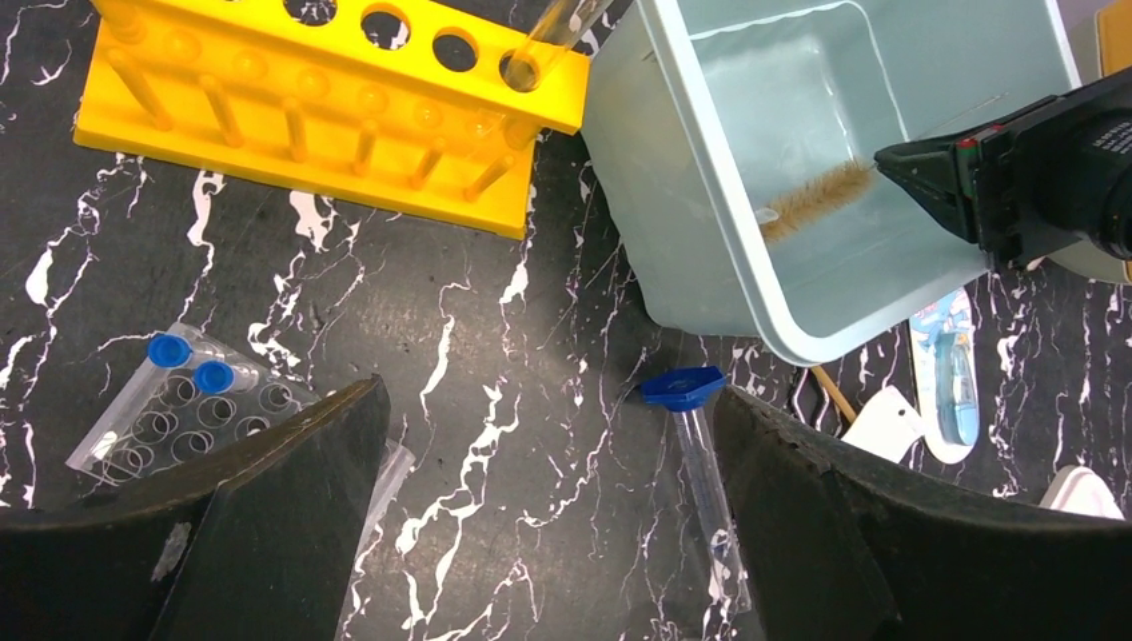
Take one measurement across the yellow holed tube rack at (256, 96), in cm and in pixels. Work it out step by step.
True size ≈ 22.2 cm
Edges: (98, 38), (536, 133)
Size in the image = sqrt((536 - 98)^2 + (133 - 38)^2) = 448 px
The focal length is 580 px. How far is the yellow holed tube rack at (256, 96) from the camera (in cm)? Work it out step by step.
Distance = focal length * true size / size in the image = 580 * 22.2 / 448 = 28.7 cm
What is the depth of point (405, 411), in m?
0.335
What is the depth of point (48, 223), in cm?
27.9
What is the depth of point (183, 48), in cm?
28.6
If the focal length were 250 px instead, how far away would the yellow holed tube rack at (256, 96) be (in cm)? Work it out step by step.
Distance = focal length * true size / size in the image = 250 * 22.2 / 448 = 12.4 cm
